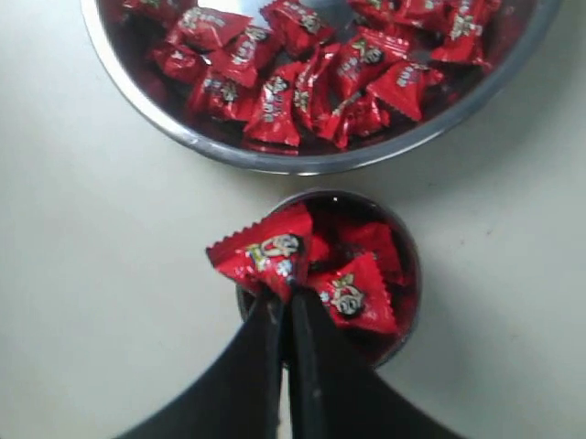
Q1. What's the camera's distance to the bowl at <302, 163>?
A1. 7.9 inches.

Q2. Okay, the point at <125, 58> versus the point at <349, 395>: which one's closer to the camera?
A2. The point at <349, 395>.

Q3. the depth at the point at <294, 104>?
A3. 8.8 inches.

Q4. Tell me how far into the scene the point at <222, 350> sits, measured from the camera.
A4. 9.4 inches.

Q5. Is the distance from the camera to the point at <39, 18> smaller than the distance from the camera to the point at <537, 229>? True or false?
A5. False.

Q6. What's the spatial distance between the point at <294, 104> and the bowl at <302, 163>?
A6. 1.5 inches.

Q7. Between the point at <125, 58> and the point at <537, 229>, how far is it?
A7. 8.7 inches.

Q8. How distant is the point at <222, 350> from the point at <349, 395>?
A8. 7.2 inches.

